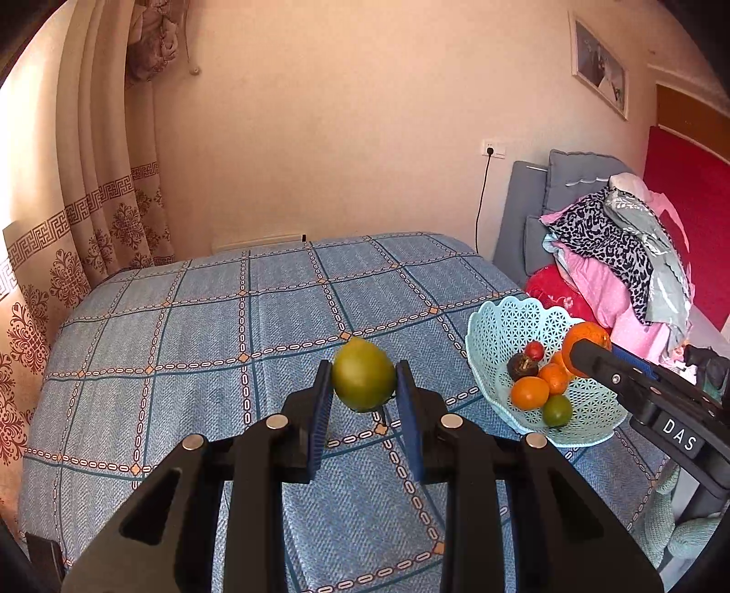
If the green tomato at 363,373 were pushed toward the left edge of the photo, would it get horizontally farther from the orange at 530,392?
yes
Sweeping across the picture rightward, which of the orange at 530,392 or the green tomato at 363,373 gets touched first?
the green tomato
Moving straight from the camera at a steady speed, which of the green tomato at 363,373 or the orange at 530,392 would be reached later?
the orange
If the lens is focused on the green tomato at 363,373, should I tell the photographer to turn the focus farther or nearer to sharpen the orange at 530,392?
farther
